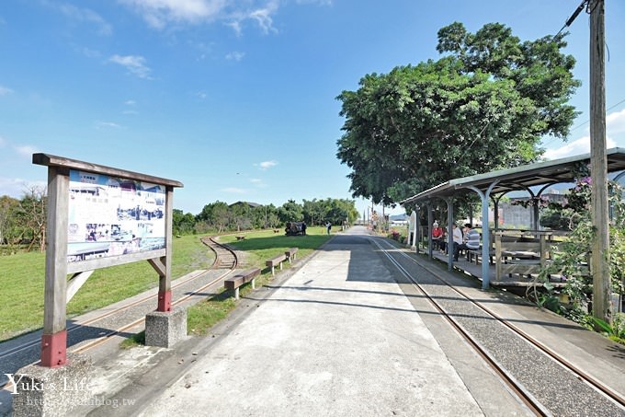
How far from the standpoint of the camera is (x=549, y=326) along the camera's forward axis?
4648 millimetres

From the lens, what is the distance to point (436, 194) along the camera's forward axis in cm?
1078

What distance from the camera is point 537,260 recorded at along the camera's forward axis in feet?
25.2

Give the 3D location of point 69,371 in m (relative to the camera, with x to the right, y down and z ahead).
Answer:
(-2.06, 1.38, 2.49)

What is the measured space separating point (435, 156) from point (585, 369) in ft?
43.8

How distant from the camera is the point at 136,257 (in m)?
3.46

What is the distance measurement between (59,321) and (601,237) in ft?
24.0

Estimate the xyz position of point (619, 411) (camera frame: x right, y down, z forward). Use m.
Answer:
(2.65, 1.74, 2.54)

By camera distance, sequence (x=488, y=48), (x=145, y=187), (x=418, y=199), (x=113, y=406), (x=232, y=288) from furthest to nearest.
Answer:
(x=488, y=48) > (x=418, y=199) > (x=232, y=288) > (x=145, y=187) > (x=113, y=406)

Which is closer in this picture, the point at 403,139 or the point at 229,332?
the point at 229,332

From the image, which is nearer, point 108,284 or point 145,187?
point 145,187

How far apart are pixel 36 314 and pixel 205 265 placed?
5994mm

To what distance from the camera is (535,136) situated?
1611cm

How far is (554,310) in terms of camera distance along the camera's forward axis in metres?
5.66

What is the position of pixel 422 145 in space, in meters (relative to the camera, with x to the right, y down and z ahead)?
(5.81, -3.31, 15.58)

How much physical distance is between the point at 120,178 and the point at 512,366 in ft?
15.8

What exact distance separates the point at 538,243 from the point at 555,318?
244cm

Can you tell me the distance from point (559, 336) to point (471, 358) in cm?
178

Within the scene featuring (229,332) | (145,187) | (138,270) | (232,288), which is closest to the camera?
(145,187)

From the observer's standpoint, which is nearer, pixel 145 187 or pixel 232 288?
pixel 145 187

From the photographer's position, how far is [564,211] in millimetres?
7512

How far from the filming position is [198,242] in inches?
927

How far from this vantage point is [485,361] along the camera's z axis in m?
3.43
